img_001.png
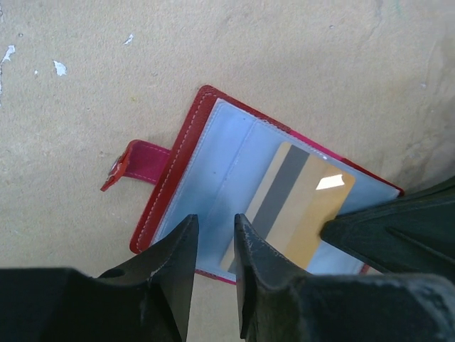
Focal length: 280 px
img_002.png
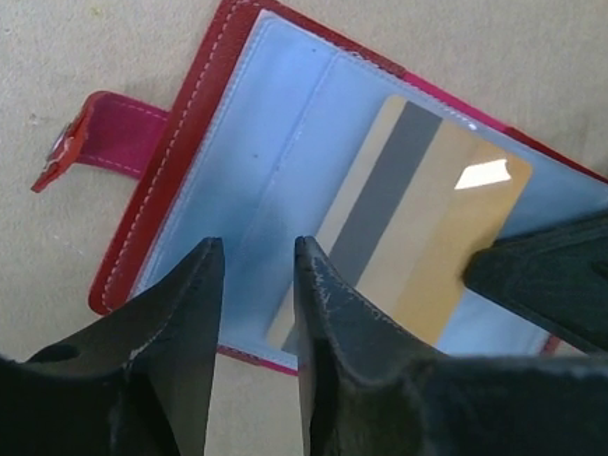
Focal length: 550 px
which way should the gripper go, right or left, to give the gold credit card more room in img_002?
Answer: left
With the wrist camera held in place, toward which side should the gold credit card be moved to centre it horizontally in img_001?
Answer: left
